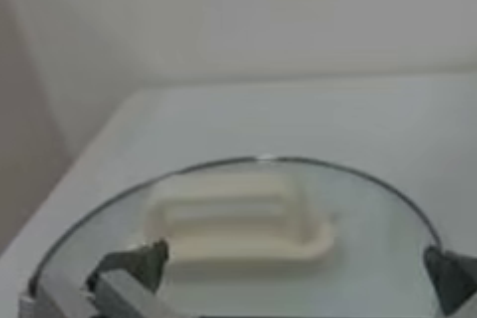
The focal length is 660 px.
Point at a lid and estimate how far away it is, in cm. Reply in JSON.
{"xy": [299, 239], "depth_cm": 41.0}
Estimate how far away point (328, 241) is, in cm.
41.2
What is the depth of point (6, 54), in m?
0.78
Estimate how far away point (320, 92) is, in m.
0.68
